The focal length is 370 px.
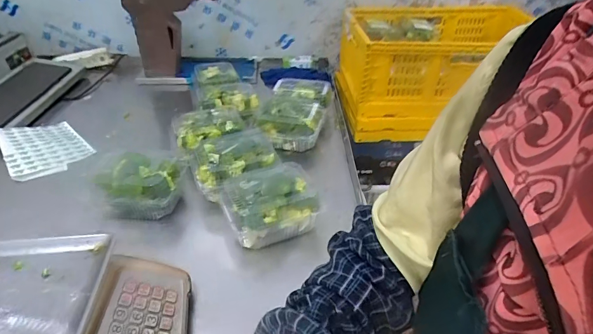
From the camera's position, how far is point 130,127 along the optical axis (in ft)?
4.192

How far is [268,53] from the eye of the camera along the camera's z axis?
4.523ft

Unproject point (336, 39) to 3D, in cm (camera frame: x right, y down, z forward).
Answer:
(15.6, -50.2, 146.4)

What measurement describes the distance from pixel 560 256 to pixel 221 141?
698 millimetres

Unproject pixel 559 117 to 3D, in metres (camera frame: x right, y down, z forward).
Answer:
(0.128, -0.024, 0.183)

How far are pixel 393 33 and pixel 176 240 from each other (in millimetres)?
1006

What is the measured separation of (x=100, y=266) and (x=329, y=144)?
27.37 inches

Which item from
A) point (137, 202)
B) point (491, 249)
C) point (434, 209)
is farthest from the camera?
point (137, 202)

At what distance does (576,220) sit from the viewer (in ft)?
0.471

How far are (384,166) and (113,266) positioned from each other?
86.5cm

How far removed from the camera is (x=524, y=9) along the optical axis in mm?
1330

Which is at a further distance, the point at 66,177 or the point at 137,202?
the point at 66,177

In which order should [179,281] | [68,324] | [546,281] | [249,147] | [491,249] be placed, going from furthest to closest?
[249,147] > [179,281] > [68,324] > [491,249] > [546,281]

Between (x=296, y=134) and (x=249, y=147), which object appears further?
(x=296, y=134)

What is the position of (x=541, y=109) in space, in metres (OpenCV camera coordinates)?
(0.125, -0.029, 0.191)

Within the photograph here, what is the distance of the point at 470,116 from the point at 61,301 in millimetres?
496

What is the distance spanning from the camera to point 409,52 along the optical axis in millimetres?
1048

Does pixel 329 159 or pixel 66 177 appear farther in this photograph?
pixel 329 159

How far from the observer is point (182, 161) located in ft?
2.657

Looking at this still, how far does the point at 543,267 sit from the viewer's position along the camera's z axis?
0.147 meters

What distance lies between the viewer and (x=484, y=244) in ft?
0.720

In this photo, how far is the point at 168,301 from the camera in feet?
1.728

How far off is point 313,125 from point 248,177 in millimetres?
280
